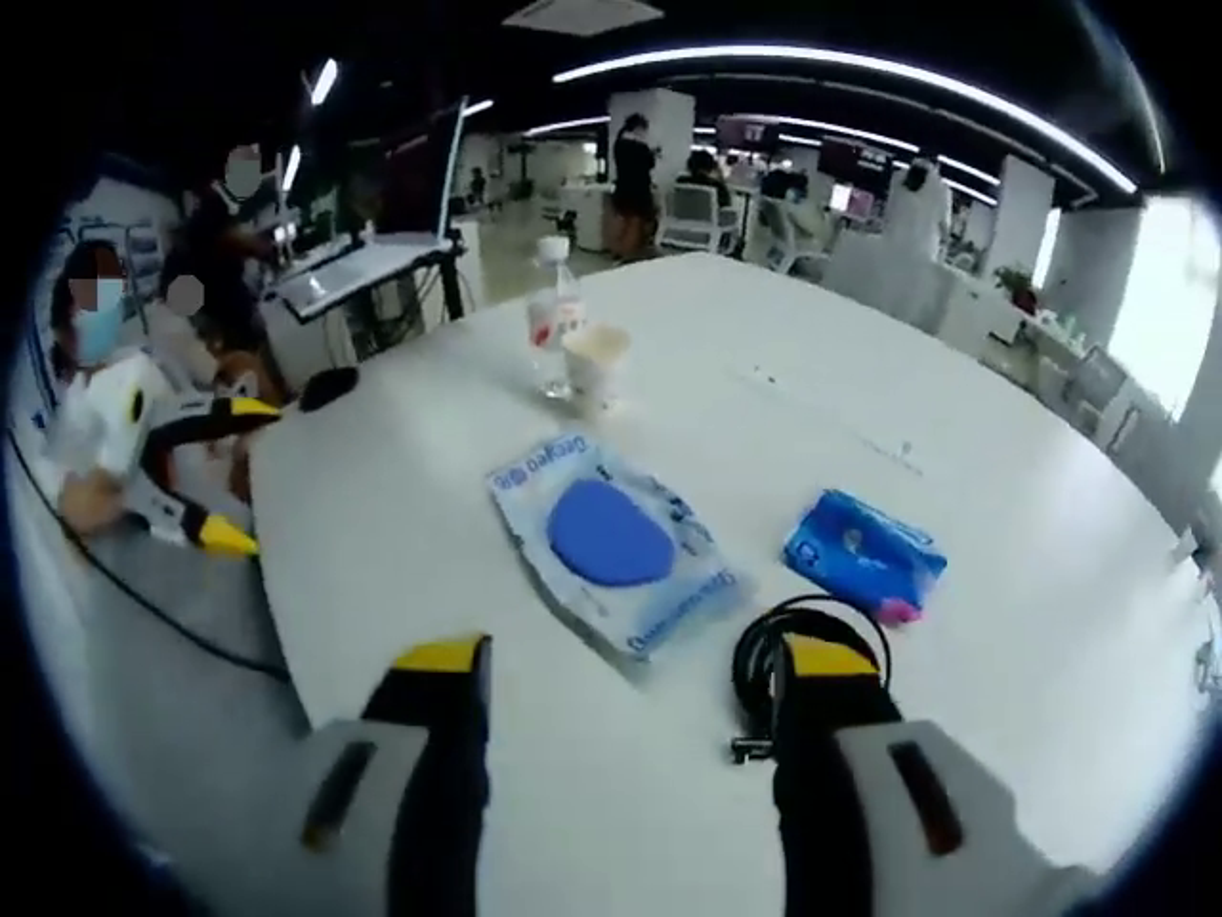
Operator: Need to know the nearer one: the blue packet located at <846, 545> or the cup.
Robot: the blue packet
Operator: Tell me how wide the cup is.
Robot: 5.4 cm
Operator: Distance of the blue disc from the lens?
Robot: 29.0 cm
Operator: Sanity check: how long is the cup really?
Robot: 9.4 cm
